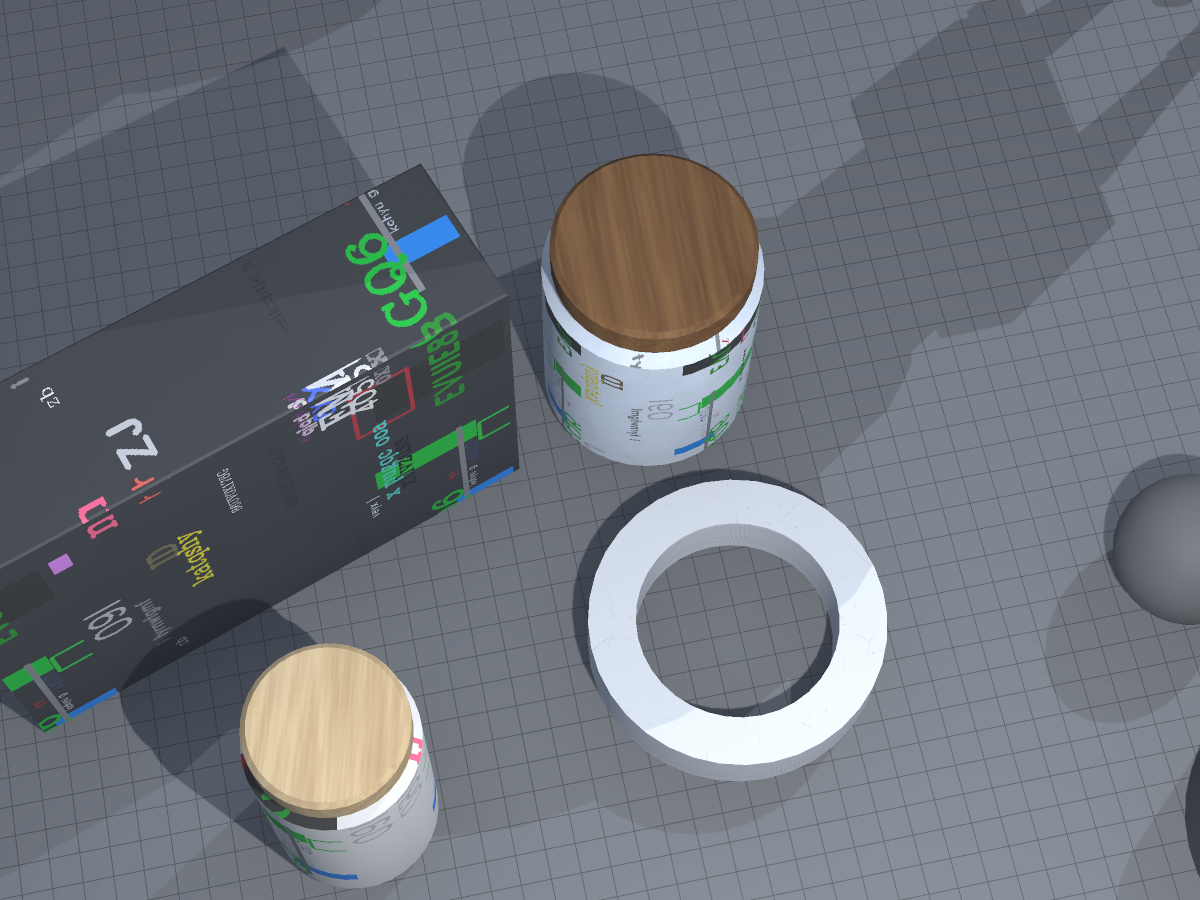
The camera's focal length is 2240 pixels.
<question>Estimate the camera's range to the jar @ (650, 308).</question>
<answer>~78.2cm</answer>
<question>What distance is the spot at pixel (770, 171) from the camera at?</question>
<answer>~93.7cm</answer>
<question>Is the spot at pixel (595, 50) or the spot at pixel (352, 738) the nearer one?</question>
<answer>the spot at pixel (352, 738)</answer>
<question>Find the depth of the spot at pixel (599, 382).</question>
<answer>~81.7cm</answer>
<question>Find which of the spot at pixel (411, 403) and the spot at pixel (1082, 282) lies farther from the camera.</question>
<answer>the spot at pixel (1082, 282)</answer>
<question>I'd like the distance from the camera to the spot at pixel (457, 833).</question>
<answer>~82.7cm</answer>
